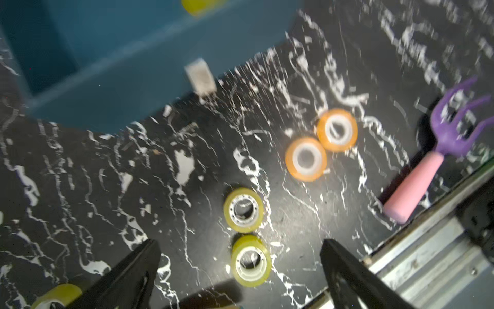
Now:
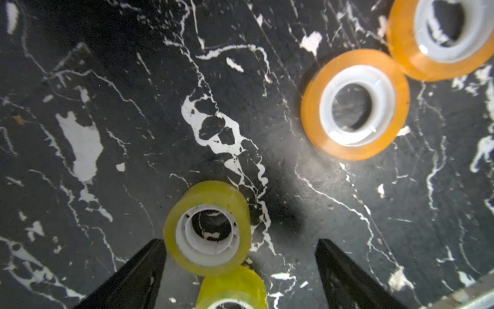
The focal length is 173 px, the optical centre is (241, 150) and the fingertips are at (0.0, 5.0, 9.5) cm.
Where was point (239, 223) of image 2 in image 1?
[258, 207]
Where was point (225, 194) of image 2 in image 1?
[252, 192]
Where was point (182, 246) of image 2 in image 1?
[231, 217]
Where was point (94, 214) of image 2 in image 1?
[181, 202]
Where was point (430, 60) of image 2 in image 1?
[333, 143]
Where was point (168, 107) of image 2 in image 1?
[228, 152]
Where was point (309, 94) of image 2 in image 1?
[288, 152]
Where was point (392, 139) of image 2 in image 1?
[322, 173]
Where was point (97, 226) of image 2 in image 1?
[181, 209]
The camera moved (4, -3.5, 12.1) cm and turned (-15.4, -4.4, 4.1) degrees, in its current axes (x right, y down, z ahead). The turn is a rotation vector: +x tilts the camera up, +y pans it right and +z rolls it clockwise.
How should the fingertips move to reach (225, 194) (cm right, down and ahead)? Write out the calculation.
In image 1: (252, 192)
Lens distortion: small, but non-square pixels can throw off triangulation
Depth ≈ 9.6 cm
Right of the camera = (x - centre x) × depth / focal length = (225 - 241) × 9.6 / 173 = -0.9 cm
Down from the camera = (y - centre y) × depth / focal length = (194 - 150) × 9.6 / 173 = 2.4 cm
Offset = (right, down, depth) - fingertips = (-0.9, 2.4, 9.6) - (0.0, 5.0, 9.5) = (-0.9, -2.6, 0.1) cm
Would the fingertips close on that exact spot? no
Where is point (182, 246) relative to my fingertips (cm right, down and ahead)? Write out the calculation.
In image 1: (231, 217)
Lens distortion: small
Without the rotation = (231, 217) rotated by (15.4, 4.4, -4.1) degrees = (247, 168)
Shift in y = 168 - 246 = -78 px
Pixels from centre = 168 - 150 = 18 px
Depth = (focal length × move down - pixels from centre × move ahead) / shift = (173 × (-3.5) - 18 × 12.1) / (-78) = (-605.5 - 217.8) / (-78) = -823.3 / (-78) = 10.6 cm
Right of the camera ≈ -3.6 cm
Down from the camera ≈ 5.5 cm
Offset = (right, down, depth) - fingertips = (-3.6, 5.5, 10.6) - (0.0, 5.0, 9.5) = (-3.6, 0.5, 1.1) cm
Would the fingertips close on that exact spot? maybe
